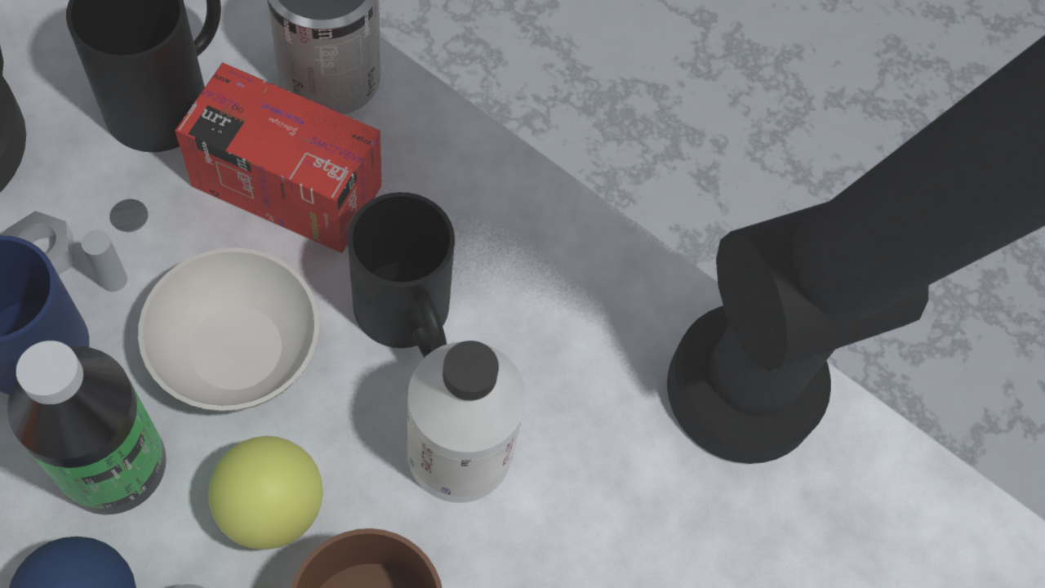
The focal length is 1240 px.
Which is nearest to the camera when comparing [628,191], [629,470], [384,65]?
[629,470]

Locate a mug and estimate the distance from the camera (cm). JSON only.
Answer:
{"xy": [402, 254], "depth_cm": 83.7}

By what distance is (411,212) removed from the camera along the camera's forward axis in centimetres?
78.4

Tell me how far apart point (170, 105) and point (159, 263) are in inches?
4.18

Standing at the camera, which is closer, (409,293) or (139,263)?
(409,293)

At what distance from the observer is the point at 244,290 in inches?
32.31

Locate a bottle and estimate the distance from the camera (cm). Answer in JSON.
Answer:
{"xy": [464, 420], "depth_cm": 68.1}

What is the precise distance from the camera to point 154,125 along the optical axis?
33.19 inches

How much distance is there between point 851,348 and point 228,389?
1132 mm

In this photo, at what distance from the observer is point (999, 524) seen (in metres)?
0.809

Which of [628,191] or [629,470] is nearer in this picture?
[629,470]

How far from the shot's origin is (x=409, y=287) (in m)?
0.742

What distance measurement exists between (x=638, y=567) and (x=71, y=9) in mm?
503

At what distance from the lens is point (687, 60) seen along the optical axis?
1.913 meters

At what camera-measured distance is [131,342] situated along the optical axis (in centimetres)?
81.0

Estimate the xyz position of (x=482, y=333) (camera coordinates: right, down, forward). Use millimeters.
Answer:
(-27, 27, 835)

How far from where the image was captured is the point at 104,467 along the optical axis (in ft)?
2.258

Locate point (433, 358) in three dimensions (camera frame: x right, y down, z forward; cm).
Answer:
(-5.1, 3.6, 70.5)

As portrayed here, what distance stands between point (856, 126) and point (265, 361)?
4.292 ft
